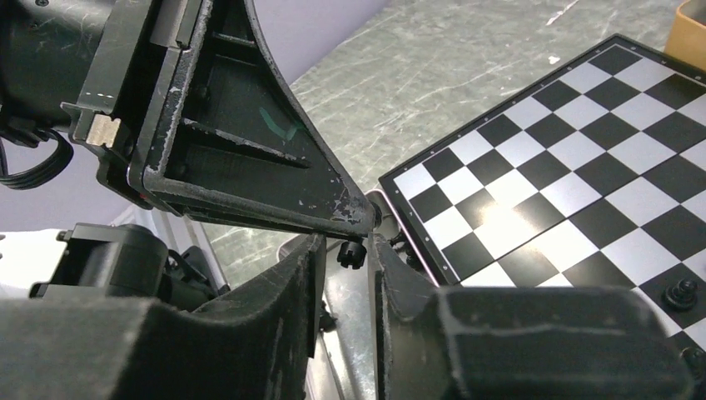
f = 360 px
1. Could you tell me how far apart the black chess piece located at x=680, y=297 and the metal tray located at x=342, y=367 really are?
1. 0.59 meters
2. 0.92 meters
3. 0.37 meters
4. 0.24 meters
4
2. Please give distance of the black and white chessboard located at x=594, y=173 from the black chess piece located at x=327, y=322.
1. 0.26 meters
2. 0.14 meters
1
